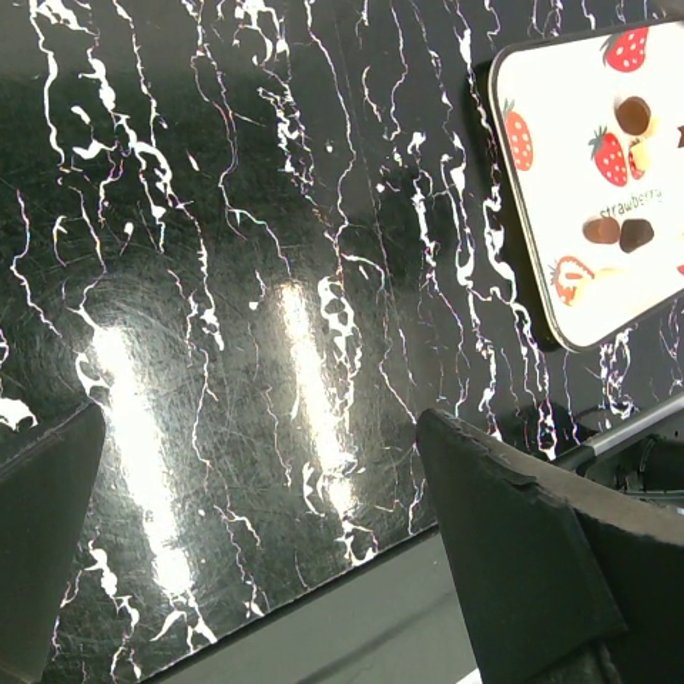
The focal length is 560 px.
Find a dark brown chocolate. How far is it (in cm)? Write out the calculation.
Location: (633, 113)
Opposite edges: (633, 97), (633, 134)
Size in the image = 134 - 97 = 37 px
Physical size ≈ 3.6 cm
Depth = focal length * physical size / size in the image = 560 * 3.6 / 37 = 54.5 cm
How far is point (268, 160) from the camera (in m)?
0.36
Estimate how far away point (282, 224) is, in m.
0.37
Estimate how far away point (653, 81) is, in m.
0.56
